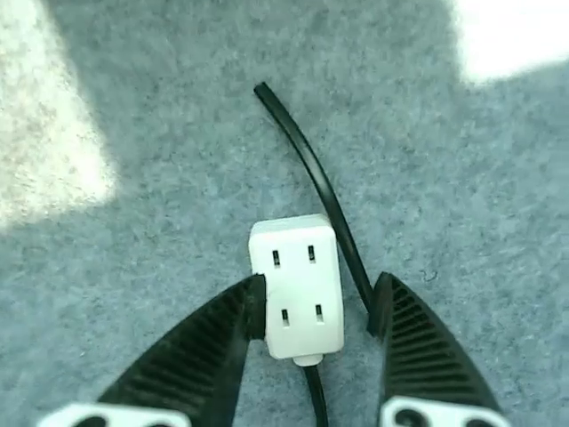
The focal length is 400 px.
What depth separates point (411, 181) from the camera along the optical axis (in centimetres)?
16.2

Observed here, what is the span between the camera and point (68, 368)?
164 millimetres

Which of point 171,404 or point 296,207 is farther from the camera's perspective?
point 296,207

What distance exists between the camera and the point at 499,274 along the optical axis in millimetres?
170

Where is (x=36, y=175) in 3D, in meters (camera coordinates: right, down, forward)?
(-0.099, -0.015, 0.153)

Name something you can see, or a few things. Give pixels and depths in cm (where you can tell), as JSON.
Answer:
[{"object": "white outlet block", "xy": [293, 257], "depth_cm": 14.5}, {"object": "black cord", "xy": [313, 396]}]

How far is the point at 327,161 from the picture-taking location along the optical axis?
15.8 cm

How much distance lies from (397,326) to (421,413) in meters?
0.030

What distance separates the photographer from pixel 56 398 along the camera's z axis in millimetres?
166

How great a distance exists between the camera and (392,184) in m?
0.162

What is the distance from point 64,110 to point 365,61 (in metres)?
0.115

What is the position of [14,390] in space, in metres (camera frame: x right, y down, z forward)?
(-0.116, 0.073, 0.164)

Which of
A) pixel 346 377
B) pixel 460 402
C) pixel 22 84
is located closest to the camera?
pixel 460 402

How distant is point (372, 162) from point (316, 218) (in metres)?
0.032

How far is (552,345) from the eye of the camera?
0.578 feet

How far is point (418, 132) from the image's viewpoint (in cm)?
15.9

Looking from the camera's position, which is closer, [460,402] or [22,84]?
[460,402]

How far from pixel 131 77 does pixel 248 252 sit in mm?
79
